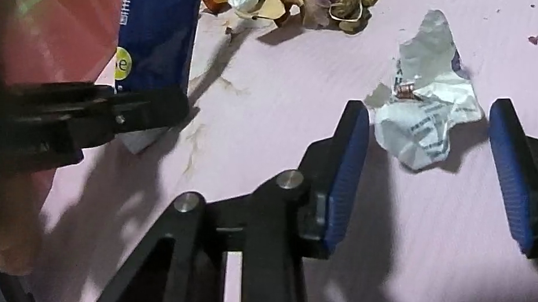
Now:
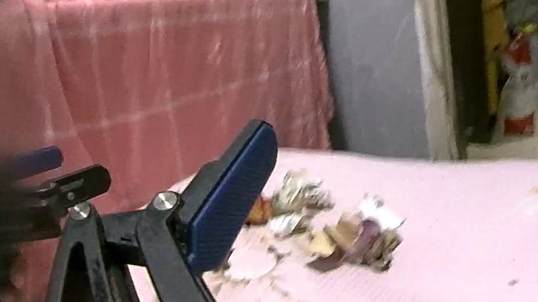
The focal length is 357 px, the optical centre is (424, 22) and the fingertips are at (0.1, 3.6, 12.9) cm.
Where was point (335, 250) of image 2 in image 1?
[291, 11]
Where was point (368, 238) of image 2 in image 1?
out of view
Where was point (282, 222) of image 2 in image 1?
out of view
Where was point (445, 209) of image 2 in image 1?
out of view
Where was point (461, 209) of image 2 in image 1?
out of view
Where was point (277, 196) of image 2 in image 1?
out of view
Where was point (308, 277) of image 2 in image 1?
[257, 55]
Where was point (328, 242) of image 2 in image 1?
[280, 0]
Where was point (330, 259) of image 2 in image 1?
[287, 25]
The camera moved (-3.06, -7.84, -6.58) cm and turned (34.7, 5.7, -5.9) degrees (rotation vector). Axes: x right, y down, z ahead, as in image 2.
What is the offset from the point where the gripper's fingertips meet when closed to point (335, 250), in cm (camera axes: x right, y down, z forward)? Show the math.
Same point in image 1: (291, 11)
Lens distortion: too large to triangulate
Estimated depth ≈ 22.2 cm
Right of the camera ≈ -6.7 cm
Down from the camera ≈ 17.2 cm
From the fingertips = (right, down, depth) − fingertips = (-6.7, 17.2, 22.2) − (0.1, 3.6, 12.9) = (-6.8, 13.6, 9.3) cm
Between the fingers? no
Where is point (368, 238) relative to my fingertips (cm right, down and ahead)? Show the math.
Same point in image 1: out of view, so can't triangulate
Estimated depth ≈ 23.0 cm
Right of the camera ≈ -4.2 cm
Down from the camera ≈ 16.2 cm
From the fingertips = (right, down, depth) − fingertips = (-4.2, 16.2, 23.0) − (0.1, 3.6, 12.9) = (-4.3, 12.6, 10.1) cm
Between the fingers? no
